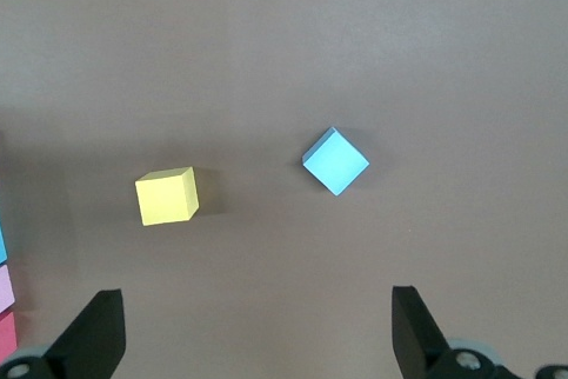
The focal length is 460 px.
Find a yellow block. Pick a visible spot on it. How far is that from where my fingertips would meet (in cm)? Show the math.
Where the fingertips would meet: at (258, 296), depth: about 16.4 cm
Yellow block: at (166, 193), depth: about 58.7 cm
Forward = object depth - fingertip depth = 58.7 - 16.4 = 42.3 cm
Right of the fingertips: about -14.7 cm
Down from the fingertips: about 2.2 cm
Straight-line distance = sqrt(forward^2 + right^2 + down^2) = sqrt(42.3^2 + (-14.7)^2 + 2.2^2) = 44.8 cm
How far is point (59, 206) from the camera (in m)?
0.658
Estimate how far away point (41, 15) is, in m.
0.625
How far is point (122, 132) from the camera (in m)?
0.641
